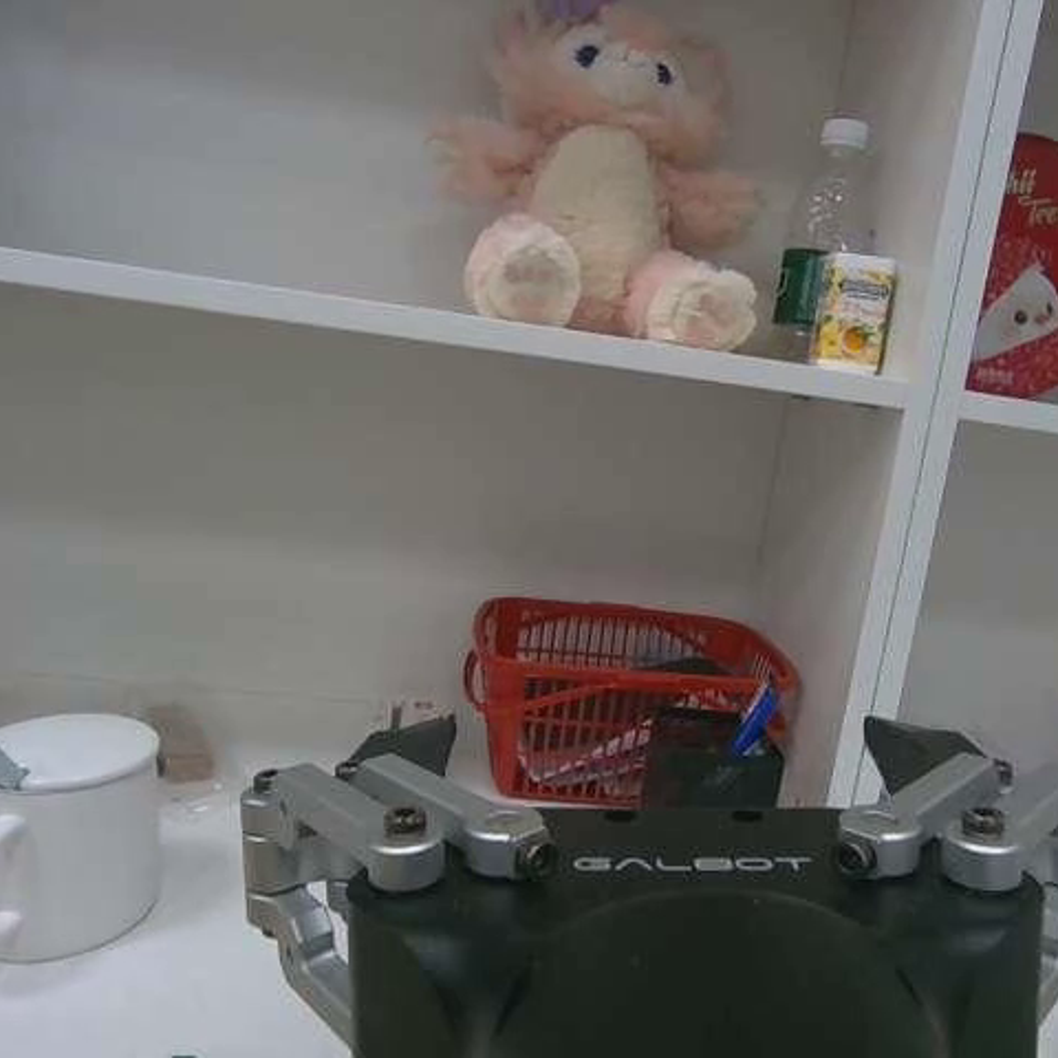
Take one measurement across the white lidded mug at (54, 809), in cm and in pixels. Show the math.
Physical size ~ 12.6 cm
Endpoints: (51, 960), (57, 714)
Size in the image = sqrt((57 - 51)**2 + (960 - 714)**2) = 246 px
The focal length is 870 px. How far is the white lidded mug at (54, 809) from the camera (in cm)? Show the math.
Distance = focal length * physical size / size in the image = 870 * 12.6 / 246 = 44.6 cm
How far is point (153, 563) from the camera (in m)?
0.747
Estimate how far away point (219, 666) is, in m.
0.772
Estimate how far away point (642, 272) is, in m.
0.608
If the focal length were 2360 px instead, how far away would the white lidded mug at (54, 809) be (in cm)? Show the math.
Distance = focal length * physical size / size in the image = 2360 * 12.6 / 246 = 120.9 cm
